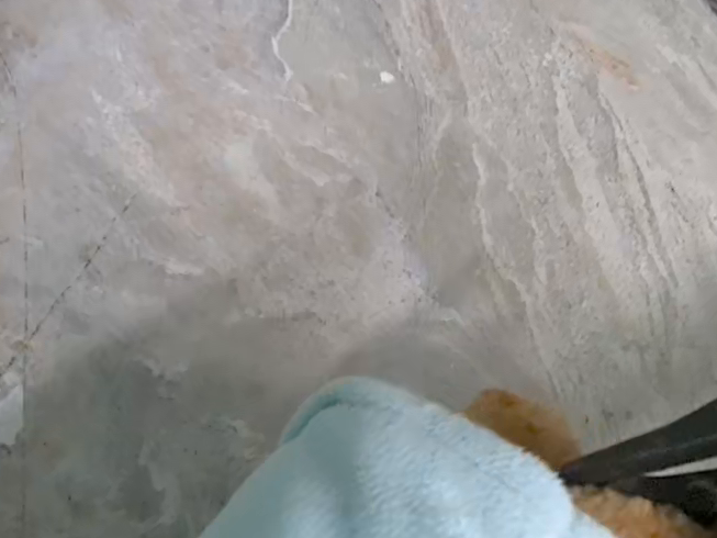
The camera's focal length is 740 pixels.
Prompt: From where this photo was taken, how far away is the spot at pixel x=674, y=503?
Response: 7.7 inches

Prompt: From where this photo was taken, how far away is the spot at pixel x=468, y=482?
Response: 5.8 inches

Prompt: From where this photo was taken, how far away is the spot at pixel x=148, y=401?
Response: 11.5 inches

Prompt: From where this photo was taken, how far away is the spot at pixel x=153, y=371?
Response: 11.7 inches

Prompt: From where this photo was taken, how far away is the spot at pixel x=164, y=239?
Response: 12.9 inches

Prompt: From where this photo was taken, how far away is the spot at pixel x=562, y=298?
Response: 15.0 inches

